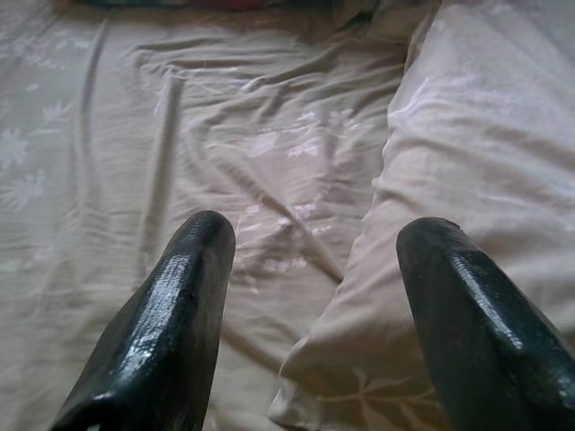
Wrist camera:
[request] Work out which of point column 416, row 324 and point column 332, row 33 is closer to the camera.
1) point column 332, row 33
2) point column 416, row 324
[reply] 2
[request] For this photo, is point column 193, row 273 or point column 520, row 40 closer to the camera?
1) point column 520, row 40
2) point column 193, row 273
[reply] 2
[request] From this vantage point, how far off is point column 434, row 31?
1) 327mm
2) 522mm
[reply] 2
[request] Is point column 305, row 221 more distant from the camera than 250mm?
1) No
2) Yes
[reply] 2
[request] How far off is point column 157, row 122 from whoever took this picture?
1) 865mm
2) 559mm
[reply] 2
